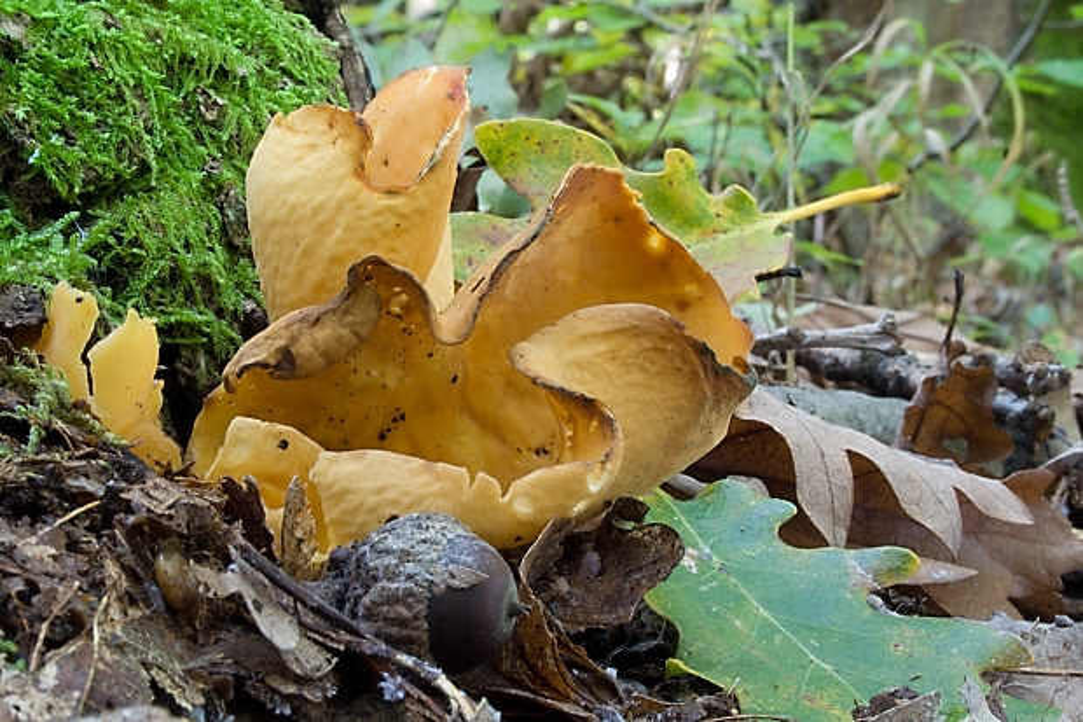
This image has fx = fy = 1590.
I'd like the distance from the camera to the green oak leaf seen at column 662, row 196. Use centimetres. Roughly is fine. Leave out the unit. 28
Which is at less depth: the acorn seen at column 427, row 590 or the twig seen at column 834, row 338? acorn
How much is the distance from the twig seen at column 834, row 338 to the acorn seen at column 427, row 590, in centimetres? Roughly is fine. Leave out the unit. 15
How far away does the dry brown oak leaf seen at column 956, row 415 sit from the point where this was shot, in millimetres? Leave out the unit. 304
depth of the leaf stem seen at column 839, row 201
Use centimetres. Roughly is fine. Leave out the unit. 27
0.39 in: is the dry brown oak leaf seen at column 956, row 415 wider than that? yes
